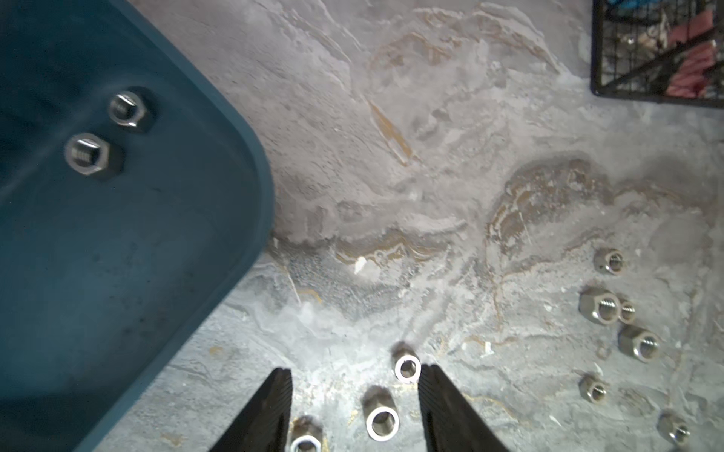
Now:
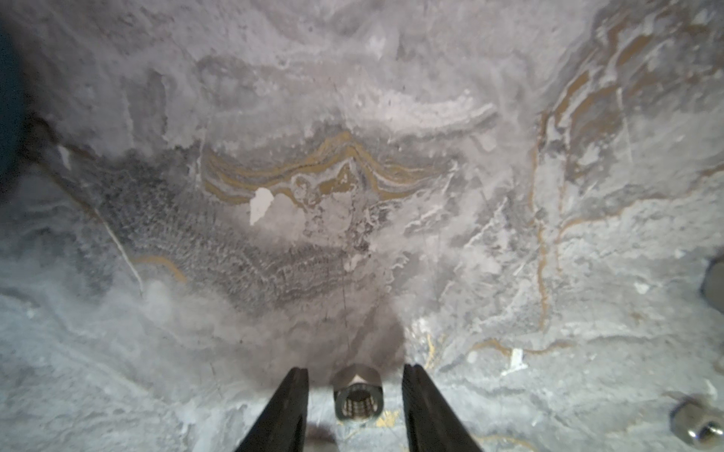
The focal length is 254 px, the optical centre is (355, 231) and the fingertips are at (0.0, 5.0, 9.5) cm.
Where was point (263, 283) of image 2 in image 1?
[358, 303]
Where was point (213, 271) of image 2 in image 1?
[335, 297]
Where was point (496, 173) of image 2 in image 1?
[468, 250]
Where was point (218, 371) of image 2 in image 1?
[332, 352]
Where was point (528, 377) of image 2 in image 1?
[495, 359]
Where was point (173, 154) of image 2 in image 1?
[323, 241]
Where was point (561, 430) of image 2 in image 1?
[518, 394]
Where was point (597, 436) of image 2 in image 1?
[539, 398]
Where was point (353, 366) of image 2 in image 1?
[402, 350]
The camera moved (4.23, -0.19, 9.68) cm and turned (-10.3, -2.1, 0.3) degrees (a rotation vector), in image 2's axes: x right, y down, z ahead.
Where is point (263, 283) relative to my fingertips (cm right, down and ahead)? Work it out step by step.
Same point in image 1: (358, 303)
Lens distortion: small
Corrected for the turn = (358, 303) rotated by (10.3, 2.1, -0.3) degrees = (367, 256)
Disparity in x = 367 - 263 = 104 px
Pixels from centre = 367 - 355 = 12 px
Depth = (focal length * move right - pixels from centre * move ahead) / disparity = (254 * 4.23 - 12 * 9.68) / 104 = (1074.42 - 116.16) / 104 = 958.26 / 104 = 9.2 cm
Right of the camera = (x - centre x) * depth / focal length = (263 - 355) * 9.2 / 254 = -3.3 cm
Down from the camera = (y - centre y) * depth / focal length = (283 - 231) * 9.2 / 254 = 1.9 cm
From the fingertips = (right, down, depth) - fingertips = (-3.3, 1.9, 9.2) - (0.0, 5.0, 9.5) = (-3.3, -3.1, -0.3) cm
Is that point where the fingertips would close? no
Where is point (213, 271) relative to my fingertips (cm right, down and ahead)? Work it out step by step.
Same point in image 1: (335, 297)
Lens distortion: small
Corrected for the turn = (335, 297) rotated by (10.3, 2.1, -0.3) degrees = (345, 250)
Disparity in x = 345 - 213 = 132 px
Pixels from centre = 345 - 355 = -10 px
Depth = (focal length * move right - pixels from centre * move ahead) / disparity = (254 * 4.23 - (-10) * 9.68) / 132 = (1074.42 - (-96.8)) / 132 = 1171.22 / 132 = 8.9 cm
Right of the camera = (x - centre x) * depth / focal length = (213 - 355) * 8.9 / 254 = -5.0 cm
Down from the camera = (y - centre y) * depth / focal length = (271 - 231) * 8.9 / 254 = 1.4 cm
From the fingertips = (right, down, depth) - fingertips = (-5.0, 1.4, 8.9) - (0.0, 5.0, 9.5) = (-5.0, -3.6, -0.6) cm
Is that point where the fingertips would close? no
